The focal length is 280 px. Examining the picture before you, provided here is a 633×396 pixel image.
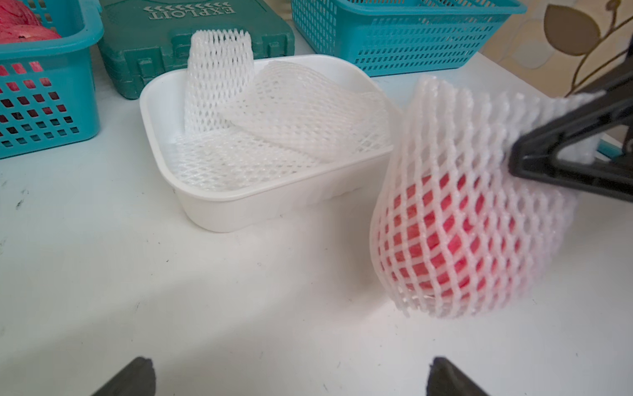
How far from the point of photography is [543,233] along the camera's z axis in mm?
155

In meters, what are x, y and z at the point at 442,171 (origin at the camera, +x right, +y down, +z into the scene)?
(0.062, -0.012, 0.147)

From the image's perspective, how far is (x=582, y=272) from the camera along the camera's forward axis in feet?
1.020

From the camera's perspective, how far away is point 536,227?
152mm

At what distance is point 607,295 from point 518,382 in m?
0.156

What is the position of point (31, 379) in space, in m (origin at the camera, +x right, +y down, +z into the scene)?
(-0.180, 0.107, 0.155)

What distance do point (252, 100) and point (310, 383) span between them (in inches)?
9.24

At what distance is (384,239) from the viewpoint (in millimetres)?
175

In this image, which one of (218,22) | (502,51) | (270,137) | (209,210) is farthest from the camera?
(502,51)

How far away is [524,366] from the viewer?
235 millimetres

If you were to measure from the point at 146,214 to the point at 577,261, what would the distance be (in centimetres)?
44.0

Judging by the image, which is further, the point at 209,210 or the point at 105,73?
the point at 105,73

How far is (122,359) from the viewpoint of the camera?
173mm

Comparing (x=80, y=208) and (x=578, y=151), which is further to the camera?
(x=80, y=208)

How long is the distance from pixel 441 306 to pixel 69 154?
13.69 inches

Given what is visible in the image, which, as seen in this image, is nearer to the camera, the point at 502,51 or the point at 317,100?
the point at 317,100

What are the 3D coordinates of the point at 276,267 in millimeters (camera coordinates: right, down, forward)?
(-36, 57, 237)

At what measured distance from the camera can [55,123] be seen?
0.798 feet

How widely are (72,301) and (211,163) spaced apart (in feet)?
0.490

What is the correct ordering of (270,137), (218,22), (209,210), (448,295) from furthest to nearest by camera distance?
1. (218,22)
2. (270,137)
3. (209,210)
4. (448,295)

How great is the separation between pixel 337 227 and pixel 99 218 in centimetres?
21.7

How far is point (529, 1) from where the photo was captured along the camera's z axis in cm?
60.9

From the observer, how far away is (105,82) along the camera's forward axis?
13.14 inches
